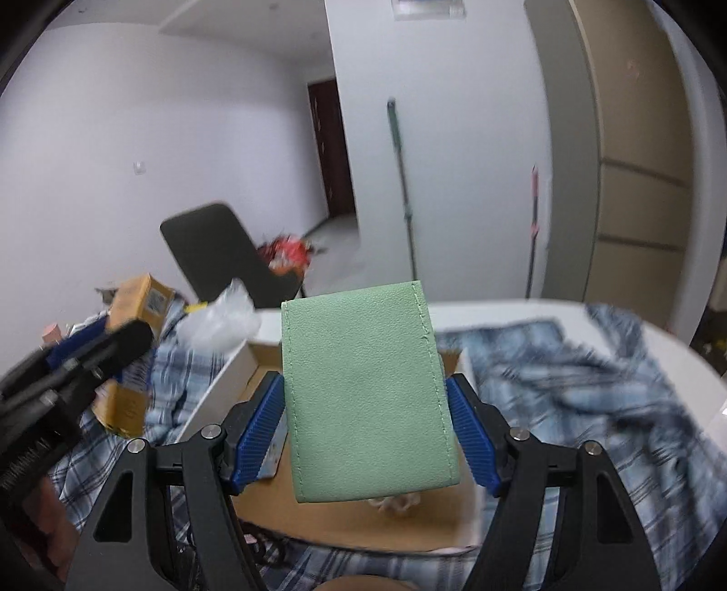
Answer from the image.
- the blue plaid cloth @ (591, 400) depth (from camera): 18.3 cm
- the yellow carton @ (141, 300) depth estimate: 10.7 cm
- sensor-to-open cardboard box @ (346, 518) distance: 16.1 cm
- depth gap the crumpled plastic bag @ (223, 318) vs the green stitched leather pouch @ (368, 400): 25.2 cm
- estimated depth of the white table @ (500, 309): 37.1 cm
- the blue plaid cloth @ (591, 400) to the open cardboard box @ (346, 518) dist: 23.6 cm
- sensor-to-spot at pixel (158, 408) distance: 23.8 cm
